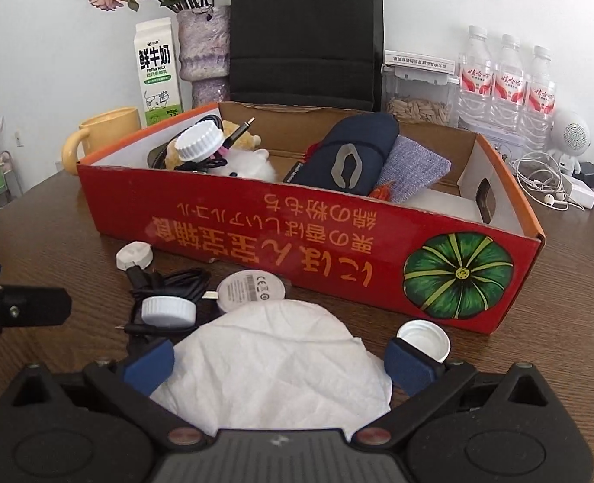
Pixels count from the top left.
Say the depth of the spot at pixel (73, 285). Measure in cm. 19.9 centimetres
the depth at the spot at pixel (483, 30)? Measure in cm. 38.4 centimetres
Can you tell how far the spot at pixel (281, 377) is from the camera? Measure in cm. 12.2 centimetres
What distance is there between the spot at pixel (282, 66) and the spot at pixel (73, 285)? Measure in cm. 45.1 centimetres
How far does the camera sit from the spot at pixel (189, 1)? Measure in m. 0.443 metres
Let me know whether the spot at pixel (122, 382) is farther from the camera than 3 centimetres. yes
